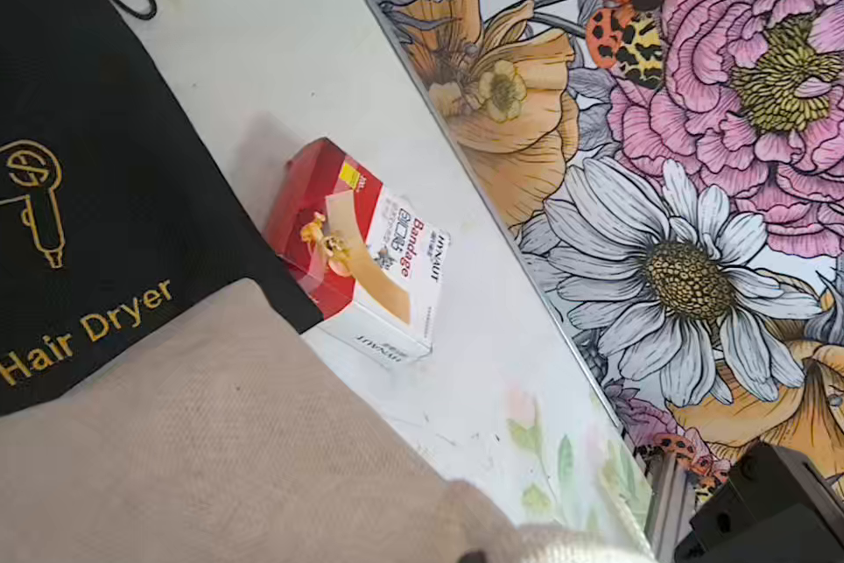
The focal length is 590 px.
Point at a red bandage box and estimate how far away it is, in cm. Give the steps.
Position in the image: (359, 247)
Endpoints: (278, 196), (434, 319)
Apparent span = sqrt((434 - 278)**2 + (319 - 196)**2) = 199 px
True span ~ 13.9 cm
Distance from the camera = focal length * true span / apparent span = 590 * 13.9 / 199 = 41.2 cm
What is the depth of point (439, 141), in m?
0.614
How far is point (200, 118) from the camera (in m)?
0.410
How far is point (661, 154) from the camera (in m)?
0.632
